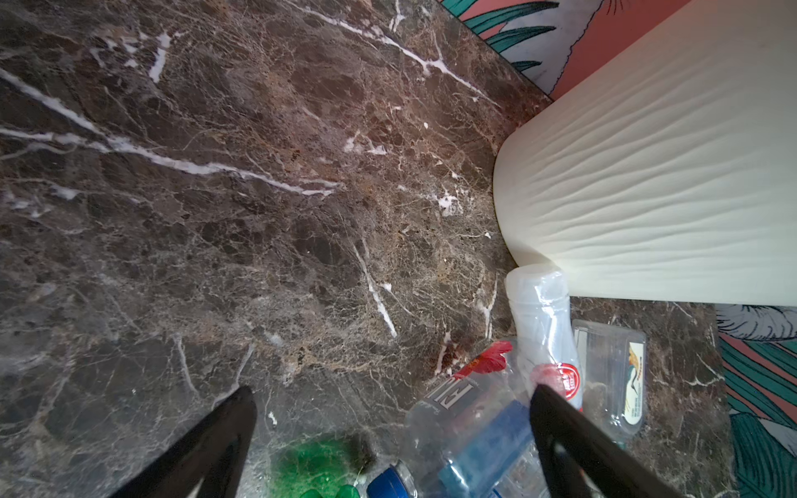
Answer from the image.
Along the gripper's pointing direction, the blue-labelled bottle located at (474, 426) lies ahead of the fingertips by 6.0 centimeters.
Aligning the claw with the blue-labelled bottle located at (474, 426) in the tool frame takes 6.0 centimeters right and 11.3 centimeters down.
